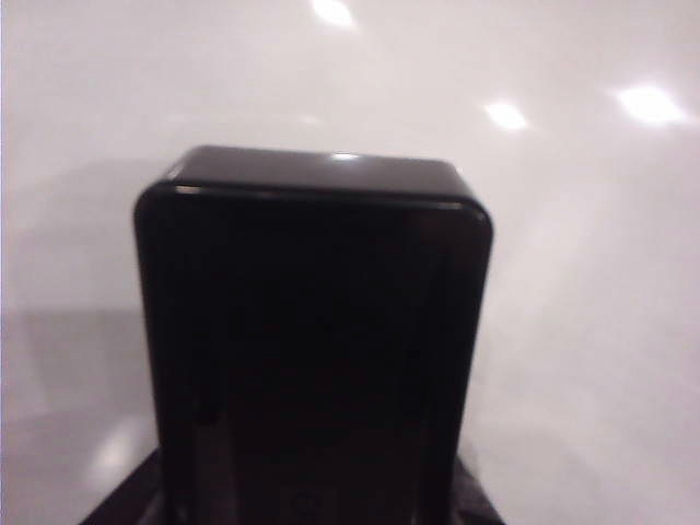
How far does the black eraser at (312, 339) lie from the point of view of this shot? 7.5 cm
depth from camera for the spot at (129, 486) 8.1 cm
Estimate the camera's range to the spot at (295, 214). 6.7 cm
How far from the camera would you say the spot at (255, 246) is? 6.9 cm
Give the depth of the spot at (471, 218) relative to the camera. 6.8 cm
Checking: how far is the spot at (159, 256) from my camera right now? 6.8 cm
